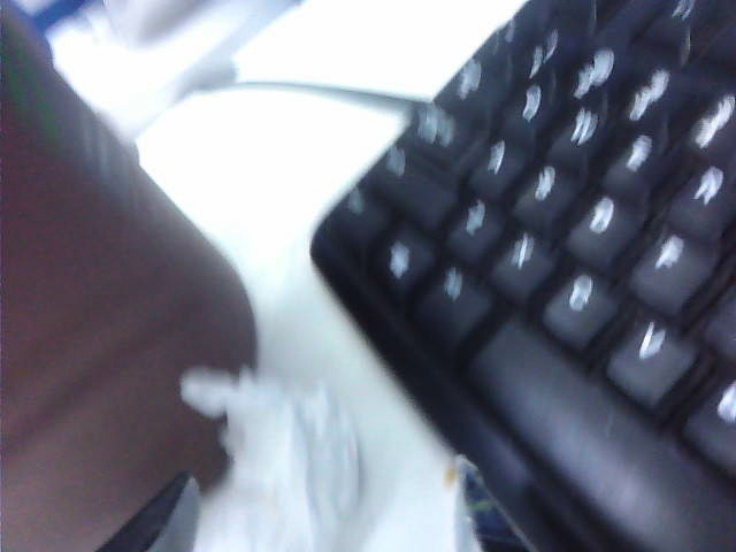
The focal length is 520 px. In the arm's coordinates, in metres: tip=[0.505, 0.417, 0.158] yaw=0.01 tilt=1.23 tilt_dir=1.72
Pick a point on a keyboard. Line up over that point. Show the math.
Keyboard: at (530, 255)
Where the gripper would land: (417, 541)
Gap right in the image ≈ 0.043 m
Gap up in the image ≈ 0.062 m
Image right, in the arm's axes = (cos(yaw), sin(yaw)) = (cos(0.01), sin(0.01)) = (1.000, 0.010)
Image up, in the arm's axes = (-sin(yaw), cos(yaw)) = (-0.010, 1.000)
Move = gap right · image right + gap up · image up = 0.043 · (1.000, 0.010) + 0.062 · (-0.010, 1.000) = (0.042, 0.062) m
Target = tip + move = (0.505, 0.417) + (0.042, 0.062) = (0.547, 0.479) m
Distance to move = √(0.042² + 0.062²) = 0.075 m
Lined up before moving (within 0.02 m)? 0.075 ≥ 0.02, so no
